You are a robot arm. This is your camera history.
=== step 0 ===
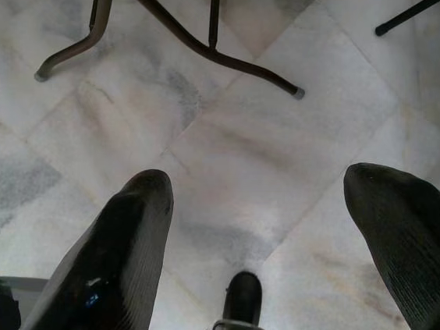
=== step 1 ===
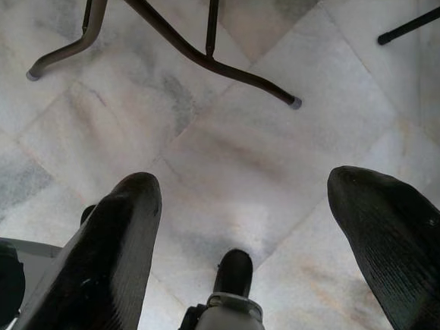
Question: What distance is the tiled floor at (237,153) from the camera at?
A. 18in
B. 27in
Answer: B

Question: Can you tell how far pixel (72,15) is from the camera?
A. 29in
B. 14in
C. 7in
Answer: A

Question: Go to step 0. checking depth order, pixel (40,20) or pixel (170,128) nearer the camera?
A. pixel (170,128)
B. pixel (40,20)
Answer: A

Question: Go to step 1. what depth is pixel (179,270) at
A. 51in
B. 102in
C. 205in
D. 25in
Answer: D

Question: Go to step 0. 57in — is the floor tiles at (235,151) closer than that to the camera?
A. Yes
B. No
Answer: A

